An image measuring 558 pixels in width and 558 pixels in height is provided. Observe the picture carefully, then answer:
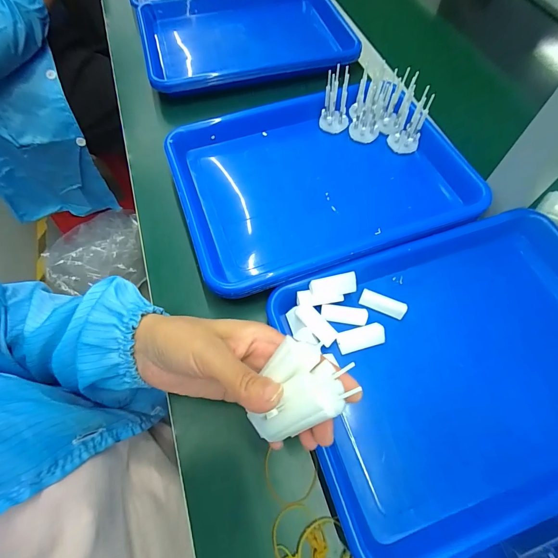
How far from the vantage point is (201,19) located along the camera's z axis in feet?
2.03

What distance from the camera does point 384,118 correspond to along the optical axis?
44.5 centimetres

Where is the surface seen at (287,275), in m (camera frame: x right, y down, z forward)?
(0.008, -0.003, 0.332)

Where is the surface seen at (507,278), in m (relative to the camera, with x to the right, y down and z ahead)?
(0.255, -0.001, 0.372)

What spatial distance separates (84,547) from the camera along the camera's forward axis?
0.20 m

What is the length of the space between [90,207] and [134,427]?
93.5 cm

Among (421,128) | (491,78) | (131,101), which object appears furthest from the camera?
(491,78)

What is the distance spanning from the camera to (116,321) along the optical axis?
247 mm

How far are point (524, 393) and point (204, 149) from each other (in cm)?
46.3

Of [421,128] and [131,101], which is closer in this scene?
[421,128]

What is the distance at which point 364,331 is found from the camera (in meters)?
0.33

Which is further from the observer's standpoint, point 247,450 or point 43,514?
point 247,450

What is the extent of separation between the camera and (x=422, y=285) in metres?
0.37

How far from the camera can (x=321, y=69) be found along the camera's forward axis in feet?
1.72

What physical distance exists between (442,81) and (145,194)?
1.16 m

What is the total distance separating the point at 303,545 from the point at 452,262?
311mm

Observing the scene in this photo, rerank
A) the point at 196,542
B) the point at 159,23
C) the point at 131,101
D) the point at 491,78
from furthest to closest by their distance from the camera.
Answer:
the point at 491,78 > the point at 131,101 > the point at 159,23 > the point at 196,542

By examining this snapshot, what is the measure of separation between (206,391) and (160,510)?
0.14m

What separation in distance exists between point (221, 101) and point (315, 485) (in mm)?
526

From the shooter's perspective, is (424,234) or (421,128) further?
(421,128)

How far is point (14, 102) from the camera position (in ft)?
2.41

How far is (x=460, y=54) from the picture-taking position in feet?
3.84

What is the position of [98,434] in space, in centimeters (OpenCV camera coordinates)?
(-13.3, 11.5, 24.6)
